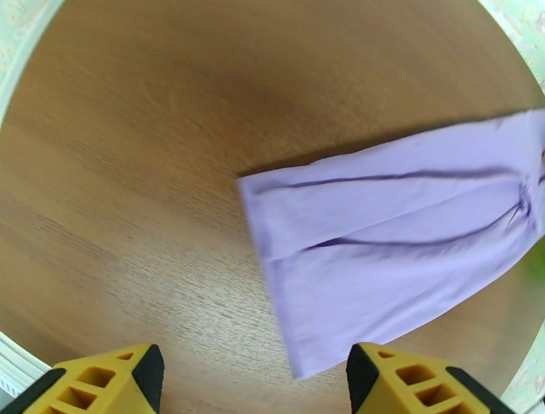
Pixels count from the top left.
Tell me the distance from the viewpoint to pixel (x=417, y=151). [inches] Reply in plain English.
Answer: Pixel (x=417, y=151) appears at a camera distance of 9.3 in.
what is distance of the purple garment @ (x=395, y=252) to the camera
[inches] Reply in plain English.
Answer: In camera coordinates, the purple garment @ (x=395, y=252) has a depth of 9.7 in.
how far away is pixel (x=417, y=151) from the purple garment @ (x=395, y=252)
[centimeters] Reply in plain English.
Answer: In the real scene, the purple garment @ (x=395, y=252) and pixel (x=417, y=151) are separated by 9.9 cm, point to point.
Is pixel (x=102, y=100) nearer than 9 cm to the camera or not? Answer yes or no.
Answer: no
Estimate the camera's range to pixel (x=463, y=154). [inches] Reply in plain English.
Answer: From the lens, pixel (x=463, y=154) is about 9.7 in away.
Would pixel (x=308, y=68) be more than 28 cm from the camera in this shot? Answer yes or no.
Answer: no
